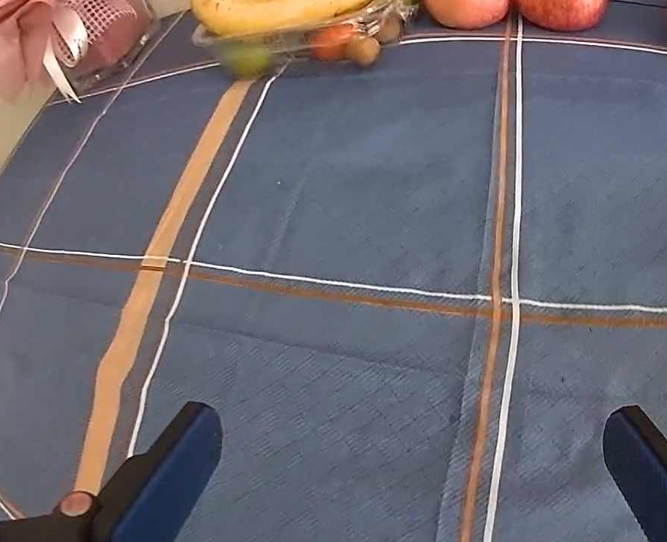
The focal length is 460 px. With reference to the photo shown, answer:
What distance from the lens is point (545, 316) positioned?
0.206m

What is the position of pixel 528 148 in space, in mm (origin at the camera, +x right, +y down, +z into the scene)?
(117, -76, 255)

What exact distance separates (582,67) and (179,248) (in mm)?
313

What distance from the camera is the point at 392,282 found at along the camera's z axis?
24.2 centimetres

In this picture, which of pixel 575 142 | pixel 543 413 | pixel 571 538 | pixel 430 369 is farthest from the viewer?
pixel 575 142

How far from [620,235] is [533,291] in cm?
6.0

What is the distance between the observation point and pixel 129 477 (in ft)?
0.258

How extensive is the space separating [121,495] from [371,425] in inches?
5.94

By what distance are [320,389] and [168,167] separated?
0.768 ft

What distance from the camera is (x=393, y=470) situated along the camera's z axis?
0.195 meters

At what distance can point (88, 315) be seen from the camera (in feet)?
1.005

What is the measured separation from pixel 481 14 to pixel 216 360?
1.045 ft

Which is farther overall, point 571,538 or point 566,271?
point 566,271

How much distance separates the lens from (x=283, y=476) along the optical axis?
20.9cm

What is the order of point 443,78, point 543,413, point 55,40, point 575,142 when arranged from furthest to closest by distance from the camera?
point 55,40 → point 443,78 → point 575,142 → point 543,413

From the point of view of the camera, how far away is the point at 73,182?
0.408m

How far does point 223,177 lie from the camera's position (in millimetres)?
326

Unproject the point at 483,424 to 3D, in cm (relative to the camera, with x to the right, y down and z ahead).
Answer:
(6.6, 7.0, 19.1)

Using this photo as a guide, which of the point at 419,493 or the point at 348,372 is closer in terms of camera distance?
the point at 419,493

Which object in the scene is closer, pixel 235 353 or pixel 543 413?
pixel 543 413

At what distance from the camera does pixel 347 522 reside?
189 mm

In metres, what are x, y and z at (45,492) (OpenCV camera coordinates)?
(-0.206, 0.149, 0.246)

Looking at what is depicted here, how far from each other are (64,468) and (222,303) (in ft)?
0.537
